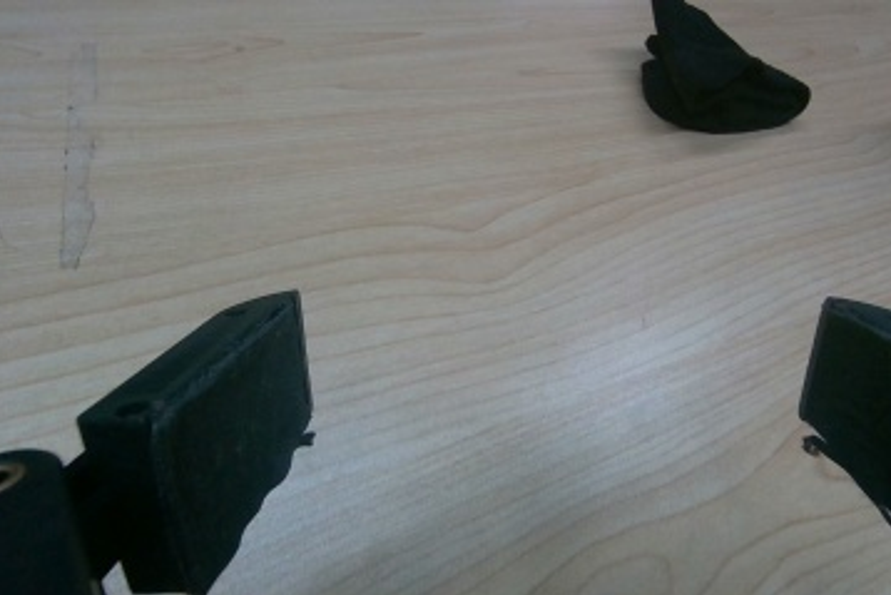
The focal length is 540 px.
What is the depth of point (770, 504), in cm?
13.4
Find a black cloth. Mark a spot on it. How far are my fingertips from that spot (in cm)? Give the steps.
Where the fingertips would meet: at (551, 335), depth ≈ 11.4 cm
Black cloth: at (715, 93), depth ≈ 23.7 cm
Ahead = object depth - fingertip depth = 23.7 - 11.4 = 12.3 cm
Right of the fingertips ≈ 8.3 cm
Down from the fingertips ≈ -9.8 cm
Distance = √(ahead² + right² + down²) = √(12.3² + 8.3² + (-9.8)²) = 17.8 cm
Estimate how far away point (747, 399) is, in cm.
15.5
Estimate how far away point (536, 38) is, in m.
0.312
